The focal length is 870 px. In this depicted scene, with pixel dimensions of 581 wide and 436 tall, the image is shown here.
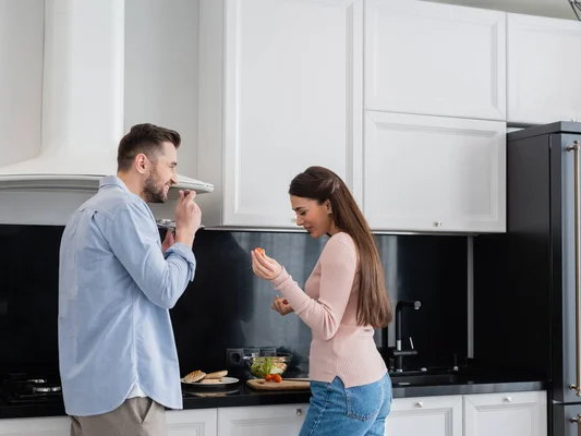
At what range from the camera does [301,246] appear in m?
3.73

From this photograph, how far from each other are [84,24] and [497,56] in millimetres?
1709

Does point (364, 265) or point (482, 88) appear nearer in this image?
point (364, 265)

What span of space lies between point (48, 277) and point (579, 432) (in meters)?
2.14

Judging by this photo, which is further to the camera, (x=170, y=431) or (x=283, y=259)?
(x=283, y=259)

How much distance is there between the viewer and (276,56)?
3365 millimetres

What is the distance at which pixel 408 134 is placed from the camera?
3543mm

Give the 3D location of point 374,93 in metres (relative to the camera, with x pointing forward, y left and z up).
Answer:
(3.49, -0.34, 0.50)

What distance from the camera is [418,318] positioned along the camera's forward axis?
394cm

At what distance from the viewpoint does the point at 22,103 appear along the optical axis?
11.0 ft

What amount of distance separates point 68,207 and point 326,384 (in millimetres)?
1276

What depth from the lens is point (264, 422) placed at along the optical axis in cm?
303

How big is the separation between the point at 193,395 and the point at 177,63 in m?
1.39

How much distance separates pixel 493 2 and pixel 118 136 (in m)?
1.93

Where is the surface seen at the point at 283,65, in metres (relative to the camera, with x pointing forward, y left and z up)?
(3.37, 0.03, 0.59)

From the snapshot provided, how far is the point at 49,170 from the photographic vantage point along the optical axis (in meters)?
2.93

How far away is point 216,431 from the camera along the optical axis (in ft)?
9.68

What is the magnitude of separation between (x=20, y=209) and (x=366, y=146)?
4.49 ft

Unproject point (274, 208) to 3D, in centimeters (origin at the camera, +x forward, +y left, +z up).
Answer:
(333, 6, 4)

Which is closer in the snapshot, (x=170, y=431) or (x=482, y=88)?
(x=170, y=431)

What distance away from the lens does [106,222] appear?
2.40m
